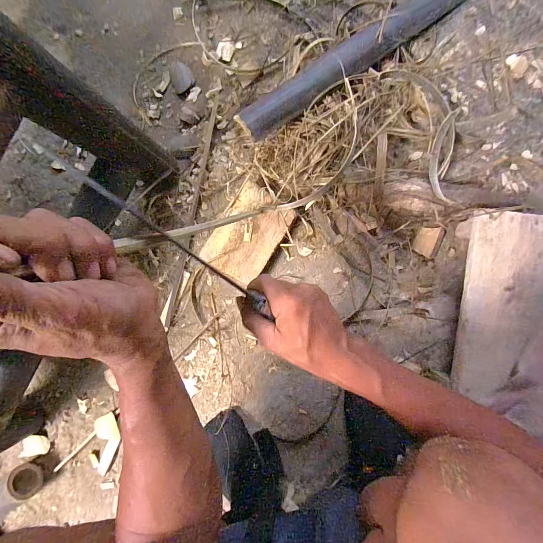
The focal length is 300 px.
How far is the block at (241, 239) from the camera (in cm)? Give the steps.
Endpoints: (268, 193), (217, 268)
Physical size: about 16.7 cm
Size in the image = sqrt((268 - 217)^2 + (268 - 193)^2) = 91 px
Depth = focal length * physical size / size in the image = 300 * 16.7 / 91 = 55.1 cm
